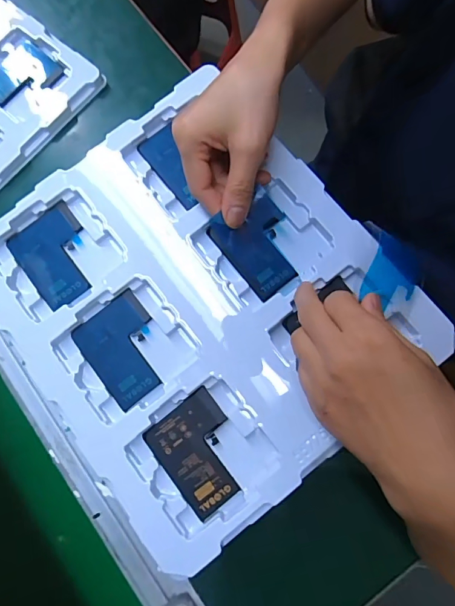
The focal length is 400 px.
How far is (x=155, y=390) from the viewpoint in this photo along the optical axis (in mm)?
316

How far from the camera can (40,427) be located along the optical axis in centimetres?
37.6

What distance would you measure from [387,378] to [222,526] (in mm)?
171

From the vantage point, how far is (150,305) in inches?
12.77

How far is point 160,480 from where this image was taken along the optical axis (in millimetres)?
302

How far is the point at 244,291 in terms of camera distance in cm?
32.2

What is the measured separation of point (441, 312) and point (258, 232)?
0.157 m

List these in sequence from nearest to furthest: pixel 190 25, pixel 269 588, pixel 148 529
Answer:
1. pixel 148 529
2. pixel 269 588
3. pixel 190 25

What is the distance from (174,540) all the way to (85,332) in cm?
17.0

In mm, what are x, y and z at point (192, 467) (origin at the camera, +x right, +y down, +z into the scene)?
(-27, 125, 303)

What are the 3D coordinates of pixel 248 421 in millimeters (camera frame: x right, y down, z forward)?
(16, 92, 308)

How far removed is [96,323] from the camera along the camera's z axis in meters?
0.323

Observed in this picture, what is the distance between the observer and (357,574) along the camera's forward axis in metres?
0.405

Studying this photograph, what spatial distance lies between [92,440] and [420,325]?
26.7 cm

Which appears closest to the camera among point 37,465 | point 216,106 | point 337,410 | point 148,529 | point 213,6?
point 337,410

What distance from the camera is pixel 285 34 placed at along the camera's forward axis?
270 millimetres

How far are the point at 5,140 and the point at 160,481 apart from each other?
374mm

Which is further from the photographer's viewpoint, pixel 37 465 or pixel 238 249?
pixel 37 465

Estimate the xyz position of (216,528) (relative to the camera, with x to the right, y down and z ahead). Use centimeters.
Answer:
(-0.8, 16.5, 29.2)

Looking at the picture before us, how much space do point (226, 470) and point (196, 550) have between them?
0.057 metres

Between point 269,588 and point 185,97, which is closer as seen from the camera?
point 185,97

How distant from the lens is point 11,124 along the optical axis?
16.25 inches

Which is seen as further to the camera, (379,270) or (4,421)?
(4,421)
